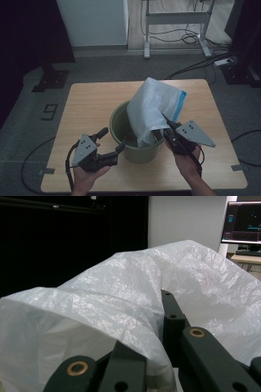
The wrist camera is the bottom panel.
**Question:** Between the spot at 171,345 and the spot at 240,207, how much farther out is the latter in cm?
**Answer:** 138

**Question:** Under 10 cm from the camera, the spot at 129,343?
**Answer:** yes

**Question:** how far is the spot at 242,242 from the spot at 244,262 in real life
Answer in cm.
**Answer:** 34

**Question:** Estimate the camera's range to the spot at 151,246. Answer in cm.
**Answer:** 191

**Question:** Is the gap between the camera and the spot at 244,262 smaller than 300 cm?
**Answer:** yes

**Question:** What's the camera's distance to the spot at 242,242 in cm?
**Answer:** 154

**Question:** Give the depth of the spot at 236,229 relative to the camera. Answer in cm.
**Answer:** 153

